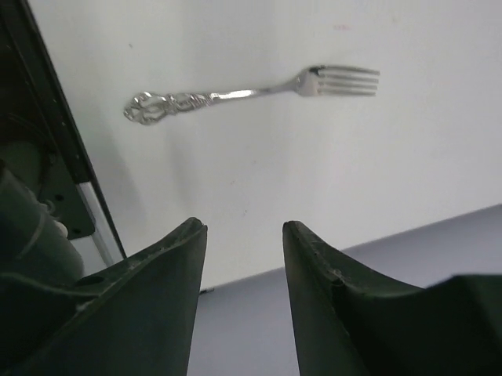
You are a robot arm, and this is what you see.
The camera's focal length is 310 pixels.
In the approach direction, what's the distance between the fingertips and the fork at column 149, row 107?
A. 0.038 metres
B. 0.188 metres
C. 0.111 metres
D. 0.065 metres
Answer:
C. 0.111 metres
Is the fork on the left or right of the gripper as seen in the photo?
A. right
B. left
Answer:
B. left
